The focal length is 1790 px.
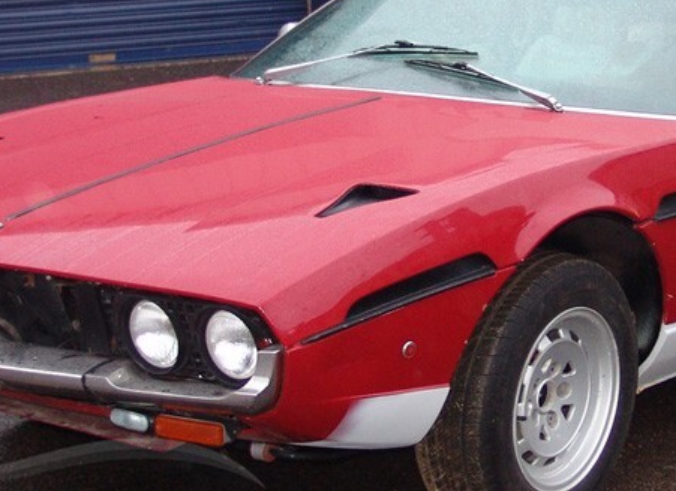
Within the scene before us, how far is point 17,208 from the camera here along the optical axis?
419 centimetres

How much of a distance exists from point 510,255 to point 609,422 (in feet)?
1.92

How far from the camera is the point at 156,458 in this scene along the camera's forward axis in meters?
4.95

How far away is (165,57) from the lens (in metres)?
12.6

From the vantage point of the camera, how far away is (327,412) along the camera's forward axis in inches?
147

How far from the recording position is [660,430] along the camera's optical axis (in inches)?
196

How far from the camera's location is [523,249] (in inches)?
158

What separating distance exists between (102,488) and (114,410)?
3.10ft

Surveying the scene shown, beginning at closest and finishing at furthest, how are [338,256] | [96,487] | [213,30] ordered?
[338,256] < [96,487] < [213,30]

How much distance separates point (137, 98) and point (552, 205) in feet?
5.37

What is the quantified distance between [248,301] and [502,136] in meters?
1.05

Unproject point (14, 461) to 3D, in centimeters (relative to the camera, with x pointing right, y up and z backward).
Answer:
(-87, -58, -497)

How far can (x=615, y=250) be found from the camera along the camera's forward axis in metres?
4.40

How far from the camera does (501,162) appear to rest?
417 cm

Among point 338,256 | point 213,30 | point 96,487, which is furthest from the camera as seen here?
point 213,30

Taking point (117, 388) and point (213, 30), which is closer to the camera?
point (117, 388)

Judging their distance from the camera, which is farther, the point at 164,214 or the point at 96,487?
the point at 96,487

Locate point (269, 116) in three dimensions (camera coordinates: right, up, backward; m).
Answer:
(-0.18, 0.35, -4.81)

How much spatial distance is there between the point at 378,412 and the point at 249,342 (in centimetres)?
32

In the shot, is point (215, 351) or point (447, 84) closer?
point (215, 351)

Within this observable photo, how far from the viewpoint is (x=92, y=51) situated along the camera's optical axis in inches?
481

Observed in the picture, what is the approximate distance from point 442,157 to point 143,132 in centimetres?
91

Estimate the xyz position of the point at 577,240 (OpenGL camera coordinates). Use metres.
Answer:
(0.58, 0.01, -4.32)
